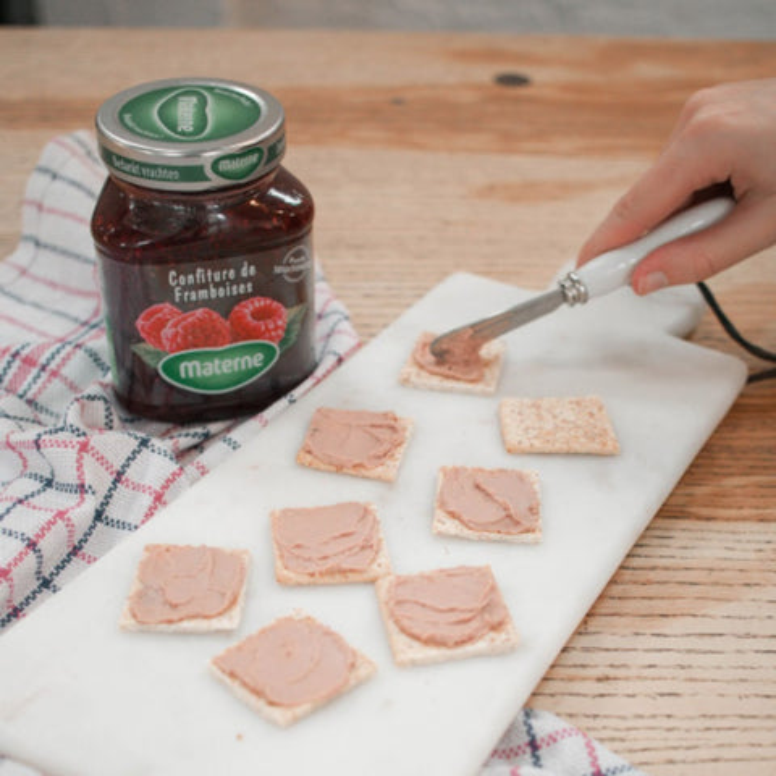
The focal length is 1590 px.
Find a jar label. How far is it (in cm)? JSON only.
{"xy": [212, 317], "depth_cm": 61.1}
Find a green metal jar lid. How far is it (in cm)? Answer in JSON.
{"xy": [191, 133], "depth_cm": 58.4}
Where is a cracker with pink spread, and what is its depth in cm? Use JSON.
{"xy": [291, 668], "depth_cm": 51.9}
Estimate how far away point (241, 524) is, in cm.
58.0
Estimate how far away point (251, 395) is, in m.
0.645
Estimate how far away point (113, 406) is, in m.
0.652
